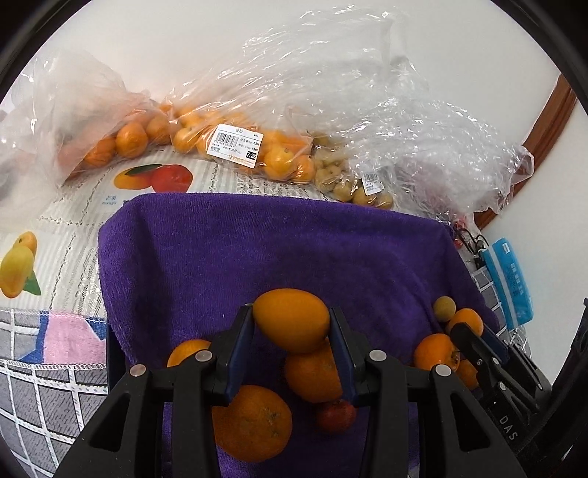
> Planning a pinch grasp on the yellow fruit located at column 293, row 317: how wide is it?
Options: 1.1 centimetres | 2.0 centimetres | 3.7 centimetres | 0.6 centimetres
3.7 centimetres
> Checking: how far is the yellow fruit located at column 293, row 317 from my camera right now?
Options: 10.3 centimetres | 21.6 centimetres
10.3 centimetres
